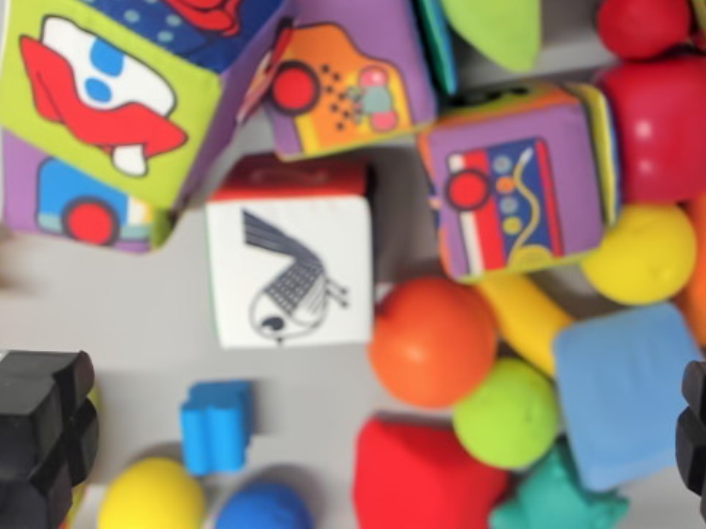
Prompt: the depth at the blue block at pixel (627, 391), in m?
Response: Roughly 0.385 metres.

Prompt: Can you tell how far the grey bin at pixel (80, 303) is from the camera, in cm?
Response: Roughly 44.5 centimetres.

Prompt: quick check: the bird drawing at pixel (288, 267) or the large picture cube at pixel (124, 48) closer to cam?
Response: The large picture cube.

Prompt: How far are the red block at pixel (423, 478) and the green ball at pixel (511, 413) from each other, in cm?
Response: Roughly 6.7 centimetres.

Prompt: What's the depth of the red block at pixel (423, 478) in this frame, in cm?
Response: Roughly 42.9 centimetres.

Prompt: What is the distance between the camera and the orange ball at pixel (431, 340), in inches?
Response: Roughly 15.2 inches.

